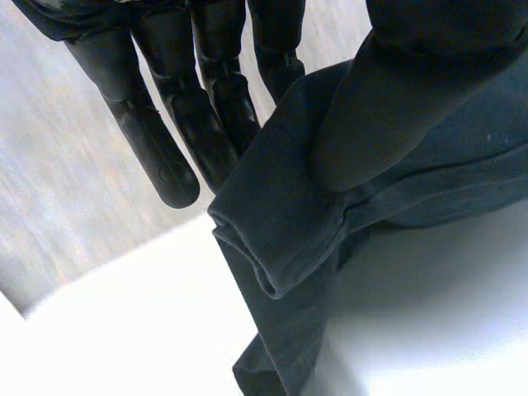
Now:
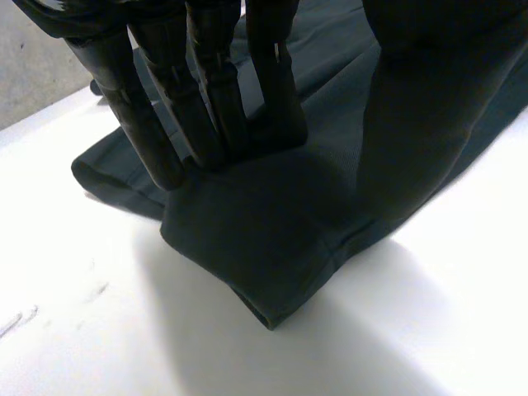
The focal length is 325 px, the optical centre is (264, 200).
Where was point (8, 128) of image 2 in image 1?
[152, 249]
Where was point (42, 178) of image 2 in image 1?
[182, 340]
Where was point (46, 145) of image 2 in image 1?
[186, 287]
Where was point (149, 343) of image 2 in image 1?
out of view
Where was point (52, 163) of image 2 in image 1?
[192, 319]
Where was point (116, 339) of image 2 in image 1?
out of view
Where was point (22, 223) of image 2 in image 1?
out of view
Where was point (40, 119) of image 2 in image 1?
[180, 244]
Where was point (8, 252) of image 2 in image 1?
out of view
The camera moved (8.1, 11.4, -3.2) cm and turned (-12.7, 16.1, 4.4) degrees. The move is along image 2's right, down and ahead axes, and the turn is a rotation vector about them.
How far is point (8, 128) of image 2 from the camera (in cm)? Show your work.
In image 1: (152, 249)
Lens distortion: small
With the camera's turn undone = (152, 249) rotated by (12.7, -16.1, -4.4) degrees = (40, 192)
Shift in y = 192 − 128 = 64 px
Pixels from centre = 192 − 200 = -8 px
Depth = (focal length × move down − pixels from centre × move ahead) ÷ shift = (325 × 11.4 − (-8) × (-3.2)) ÷ 64 = (3705 − 25.6) ÷ 64 = 3679.4 ÷ 64 = 57.5 cm
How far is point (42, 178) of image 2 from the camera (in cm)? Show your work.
In image 1: (182, 340)
Lens distortion: small
With the camera's turn undone = (182, 340) rotated by (12.7, -16.1, -4.4) degrees = (94, 281)
Shift in y = 281 − 178 = 103 px
Pixels from centre = 281 − 200 = 81 px
Depth = (focal length × move down − pixels from centre × move ahead) ÷ shift = (325 × 11.4 − 81 × (-3.2)) ÷ 103 = (3705 − (-259.2)) ÷ 103 = 3964.2 ÷ 103 = 38.5 cm
